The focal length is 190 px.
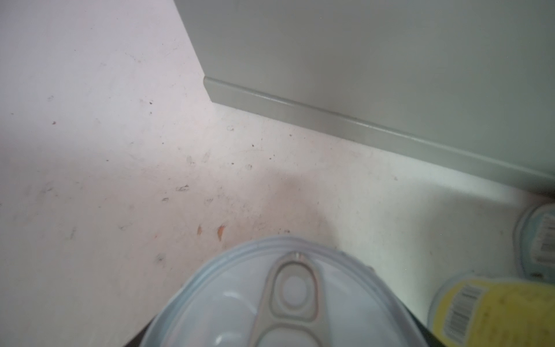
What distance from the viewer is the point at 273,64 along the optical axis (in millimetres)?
95

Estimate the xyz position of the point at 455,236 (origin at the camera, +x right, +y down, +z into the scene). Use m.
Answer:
(0.109, 0.038, 0.120)

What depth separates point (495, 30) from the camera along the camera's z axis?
0.06 metres

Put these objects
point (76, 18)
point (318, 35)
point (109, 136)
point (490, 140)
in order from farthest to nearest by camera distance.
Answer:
point (76, 18) > point (109, 136) > point (490, 140) > point (318, 35)

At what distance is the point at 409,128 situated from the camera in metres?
0.11

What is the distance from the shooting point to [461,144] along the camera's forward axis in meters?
0.11

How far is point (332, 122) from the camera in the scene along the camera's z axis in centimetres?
12.3

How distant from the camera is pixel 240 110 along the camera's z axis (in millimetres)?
138

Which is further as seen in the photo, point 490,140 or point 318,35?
point 490,140

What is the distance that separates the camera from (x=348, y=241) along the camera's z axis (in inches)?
4.63

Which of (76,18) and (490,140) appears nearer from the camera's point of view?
(490,140)

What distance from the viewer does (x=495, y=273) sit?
0.12 m

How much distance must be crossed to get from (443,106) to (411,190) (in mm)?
55

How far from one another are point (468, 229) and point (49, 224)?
0.25 metres

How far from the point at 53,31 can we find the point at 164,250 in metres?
0.18

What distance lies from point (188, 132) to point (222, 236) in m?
0.07

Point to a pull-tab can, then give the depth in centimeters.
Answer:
[279, 300], 6.3 centimeters

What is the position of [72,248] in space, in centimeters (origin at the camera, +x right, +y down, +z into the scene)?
(-11.8, 4.2, 11.1)
